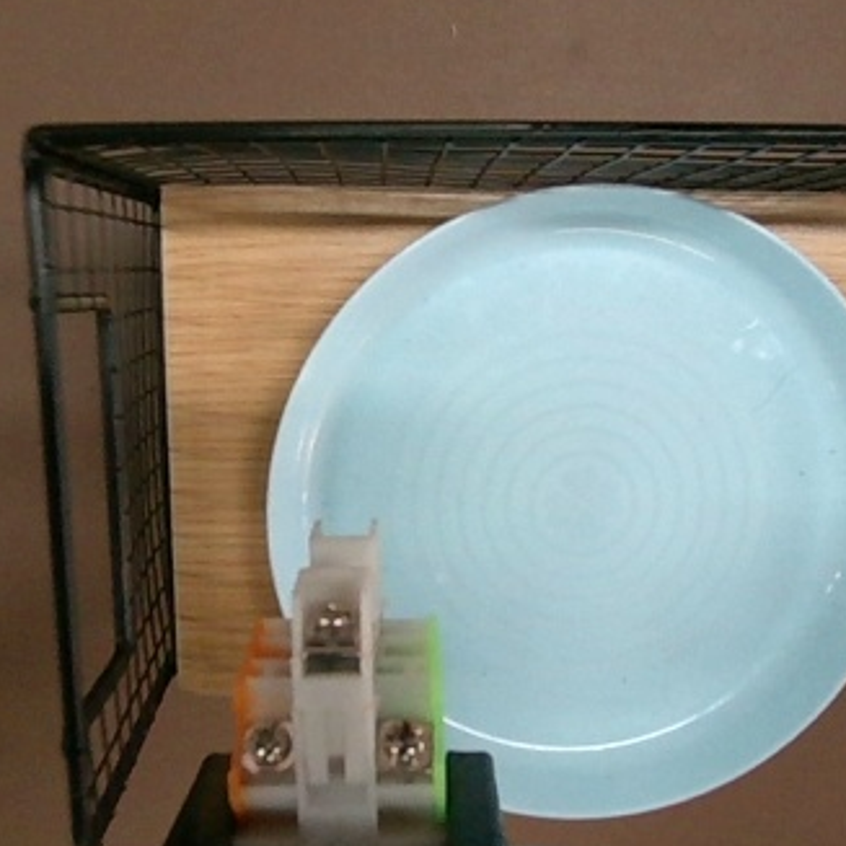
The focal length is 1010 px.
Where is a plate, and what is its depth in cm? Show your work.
Pixel: (606, 415)
Edge pixels: (373, 277), (835, 696)
Apparent size = √((835 − 373)² + (696 − 277)²) = 624 px
Physical size ≈ 18.1 cm
Depth = focal length × physical size ÷ apparent size = 1010 × 18.1 ÷ 624 = 29.3 cm
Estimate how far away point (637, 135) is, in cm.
19.4
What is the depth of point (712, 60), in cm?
43.6
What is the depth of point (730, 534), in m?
0.302
